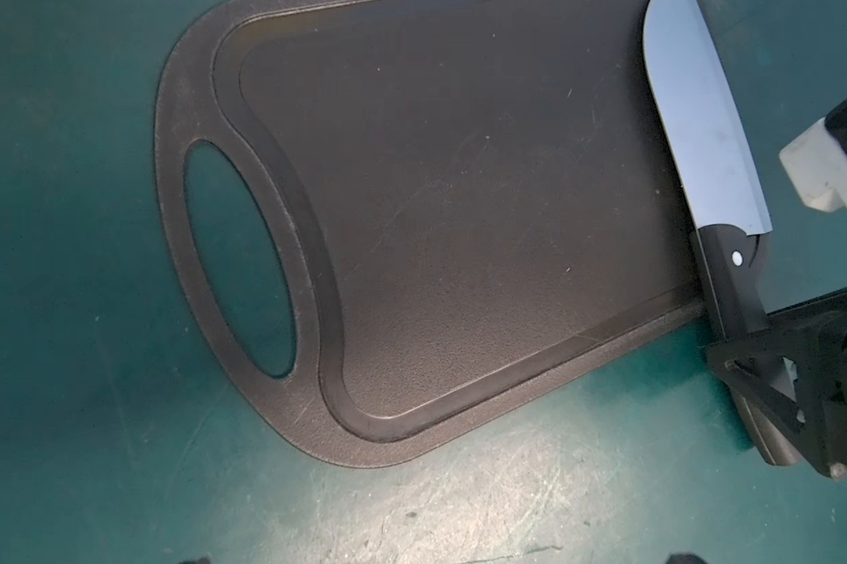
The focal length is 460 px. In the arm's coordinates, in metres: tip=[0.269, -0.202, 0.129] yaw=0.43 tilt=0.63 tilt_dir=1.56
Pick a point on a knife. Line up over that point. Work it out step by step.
Knife: at (698, 120)
Where the gripper would land: (366, 436)
Error right in the image ≈ 0.180 m
Error up in the image ≈ 0.153 m
Image right, in the arm's axes = (cos(yaw), sin(yaw)) = (cos(0.43), sin(0.43)) = (0.909, 0.417)
Image up, in the arm's axes = (-sin(yaw), cos(yaw)) = (-0.417, 0.909)
Move = error right × image right + error up × image up = 0.180 × (0.909, 0.417) + 0.153 × (-0.417, 0.909) = (0.100, 0.214) m
Goal = tip + move = (0.269, -0.202) + (0.100, 0.214) = (0.369, 0.012) m
Length of the move = √(0.100² + 0.214²) = 0.236 m
Already lined up (within 0.02 m)? 0.236 ≥ 0.02, so no
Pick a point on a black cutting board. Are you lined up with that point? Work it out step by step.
Black cutting board: at (469, 200)
Where the gripper would land: (366, 436)
Error right in the image ≈ 0.047 m
Error up in the image ≈ 0.103 m
Image right, in the arm's axes = (cos(yaw), sin(yaw)) = (cos(0.43), sin(0.43)) = (0.909, 0.417)
Image up, in the arm's axes = (-sin(yaw), cos(yaw)) = (-0.417, 0.909)
Move = error right × image right + error up × image up = 0.047 × (0.909, 0.417) + 0.103 × (-0.417, 0.909) = (0.000, 0.113) m
Goal = tip + move = (0.269, -0.202) + (0.000, 0.113) = (0.269, -0.089) m
Length of the move = √(0.000² + 0.113²) = 0.113 m
Lined up (within 0.02 m)? 0.113 ≥ 0.02, so no
